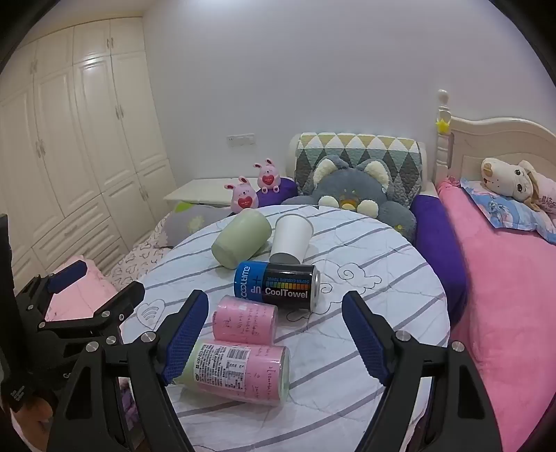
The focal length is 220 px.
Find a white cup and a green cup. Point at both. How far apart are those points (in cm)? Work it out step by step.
White cup: at (291, 240), depth ≈ 34.4 cm
Green cup: at (240, 243), depth ≈ 36.6 cm
Gap across the image ≈ 8.5 cm
Depth gap = 36.6 - 34.4 = 2.2 cm
Distance = sqrt(gap across the image^2 + depth gap^2) = sqrt(8.5^2 + 2.2^2) = 8.8 cm
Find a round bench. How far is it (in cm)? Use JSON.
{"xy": [365, 278], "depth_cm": 31.4}
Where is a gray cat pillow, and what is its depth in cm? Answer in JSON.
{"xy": [351, 195], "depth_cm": 86.9}
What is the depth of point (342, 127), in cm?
104.3
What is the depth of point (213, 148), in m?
1.560
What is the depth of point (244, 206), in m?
0.822
